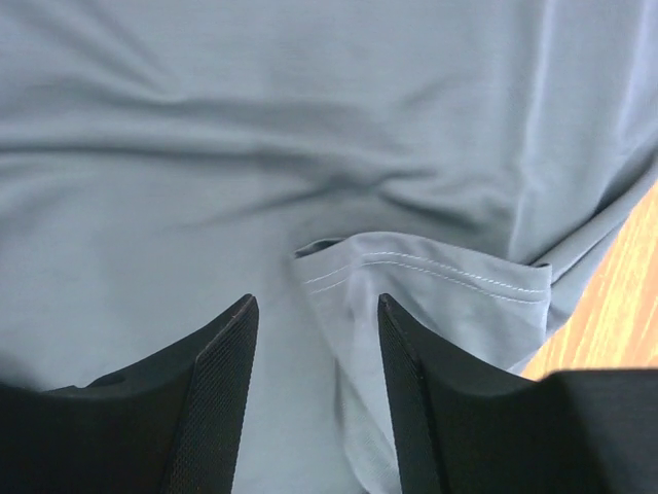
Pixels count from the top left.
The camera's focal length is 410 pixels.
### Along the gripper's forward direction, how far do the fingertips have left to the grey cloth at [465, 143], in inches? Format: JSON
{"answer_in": 3.7}

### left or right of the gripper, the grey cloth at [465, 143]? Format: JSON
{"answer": "right"}

